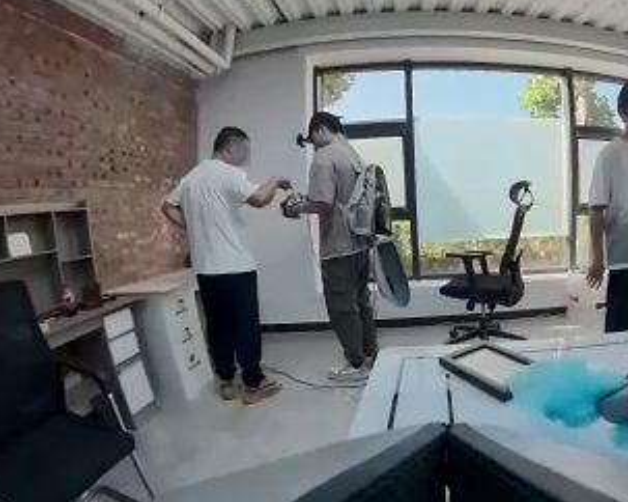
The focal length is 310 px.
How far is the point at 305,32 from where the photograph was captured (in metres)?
2.725

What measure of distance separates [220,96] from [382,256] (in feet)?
7.870

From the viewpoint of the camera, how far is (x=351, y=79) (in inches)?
119.84

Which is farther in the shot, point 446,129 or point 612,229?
point 446,129

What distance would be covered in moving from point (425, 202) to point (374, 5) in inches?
74.09

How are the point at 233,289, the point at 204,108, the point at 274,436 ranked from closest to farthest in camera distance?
the point at 274,436 → the point at 233,289 → the point at 204,108

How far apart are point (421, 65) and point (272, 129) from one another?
1.573m

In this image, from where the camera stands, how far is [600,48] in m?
1.928

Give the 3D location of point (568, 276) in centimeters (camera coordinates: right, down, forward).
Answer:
(231.6, 21.4, 225.5)

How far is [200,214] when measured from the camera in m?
1.883

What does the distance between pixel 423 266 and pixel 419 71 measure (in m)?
1.988

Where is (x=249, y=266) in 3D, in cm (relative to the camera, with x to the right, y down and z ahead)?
(-38.0, 8.9, 195.9)

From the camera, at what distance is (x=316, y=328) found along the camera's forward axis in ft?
10.155

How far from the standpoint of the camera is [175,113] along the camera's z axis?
2898mm

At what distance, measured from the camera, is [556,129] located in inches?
97.65

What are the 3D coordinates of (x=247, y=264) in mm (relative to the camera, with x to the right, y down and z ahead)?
(-390, 76, 1952)

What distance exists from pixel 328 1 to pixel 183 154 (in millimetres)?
1832

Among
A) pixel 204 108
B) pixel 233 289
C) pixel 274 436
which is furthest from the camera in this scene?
pixel 204 108

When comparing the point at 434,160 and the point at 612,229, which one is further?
the point at 434,160

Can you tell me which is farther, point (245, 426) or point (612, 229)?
point (245, 426)

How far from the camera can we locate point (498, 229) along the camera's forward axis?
108.87 inches

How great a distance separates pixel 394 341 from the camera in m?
2.521

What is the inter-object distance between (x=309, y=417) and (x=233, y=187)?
1344mm
